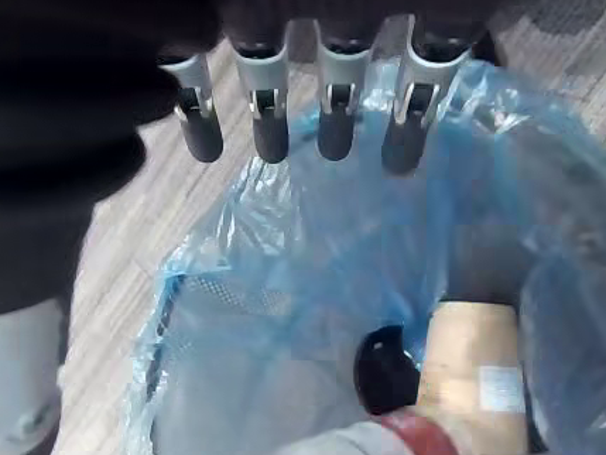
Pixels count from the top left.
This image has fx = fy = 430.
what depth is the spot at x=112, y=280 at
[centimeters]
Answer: 82 cm
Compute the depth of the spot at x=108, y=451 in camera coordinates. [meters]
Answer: 0.64 m
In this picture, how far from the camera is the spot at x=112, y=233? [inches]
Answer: 35 in
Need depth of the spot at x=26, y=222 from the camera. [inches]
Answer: 4 in
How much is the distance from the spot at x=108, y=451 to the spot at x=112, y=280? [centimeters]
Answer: 32 cm
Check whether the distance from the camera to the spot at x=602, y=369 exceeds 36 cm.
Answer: no
